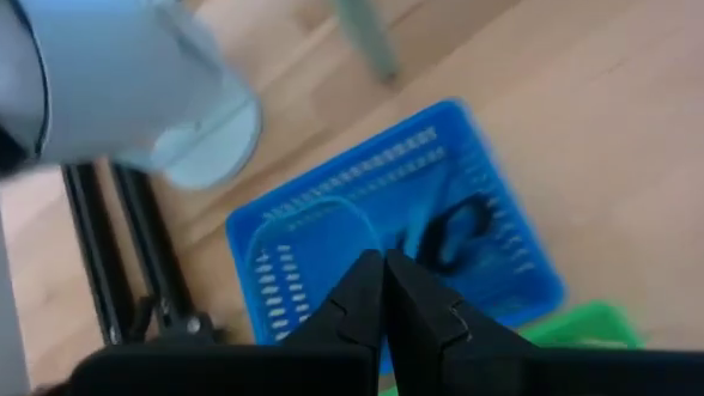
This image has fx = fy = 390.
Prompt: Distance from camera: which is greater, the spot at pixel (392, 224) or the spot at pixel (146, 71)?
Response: spot at pixel (392, 224)

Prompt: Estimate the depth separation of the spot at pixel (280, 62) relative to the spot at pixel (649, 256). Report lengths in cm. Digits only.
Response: 11.4

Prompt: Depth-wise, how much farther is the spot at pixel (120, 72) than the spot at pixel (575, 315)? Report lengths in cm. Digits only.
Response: 2.9

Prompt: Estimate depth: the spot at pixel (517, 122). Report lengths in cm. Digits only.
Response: 24.6

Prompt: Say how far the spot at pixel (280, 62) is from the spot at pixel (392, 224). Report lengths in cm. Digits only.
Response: 16.9

